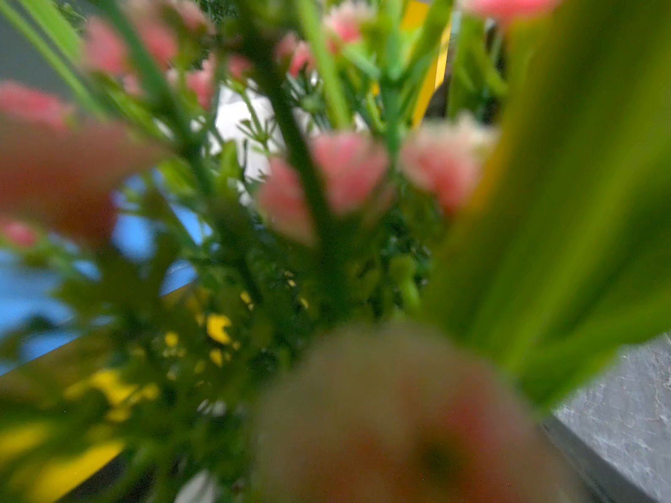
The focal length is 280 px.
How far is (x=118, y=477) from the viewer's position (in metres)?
0.067

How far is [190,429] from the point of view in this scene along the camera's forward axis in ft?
0.226

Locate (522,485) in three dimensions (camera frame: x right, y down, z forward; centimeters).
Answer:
(2.8, 3.3, 4.1)

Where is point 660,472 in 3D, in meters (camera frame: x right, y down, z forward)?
(0.234, 0.149, 0.189)

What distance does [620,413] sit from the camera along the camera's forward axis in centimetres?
21.8

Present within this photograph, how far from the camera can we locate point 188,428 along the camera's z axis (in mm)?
69

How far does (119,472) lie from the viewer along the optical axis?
0.223 ft

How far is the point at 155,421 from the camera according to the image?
0.219ft

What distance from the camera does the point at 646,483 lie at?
18.6 centimetres

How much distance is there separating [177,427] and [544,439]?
8.1 centimetres

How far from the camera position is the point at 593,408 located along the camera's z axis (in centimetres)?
22.2

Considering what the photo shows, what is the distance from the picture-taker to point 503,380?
44 millimetres

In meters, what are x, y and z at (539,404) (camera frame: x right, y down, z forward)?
(0.036, 0.025, 0.048)

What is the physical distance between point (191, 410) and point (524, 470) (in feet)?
0.221
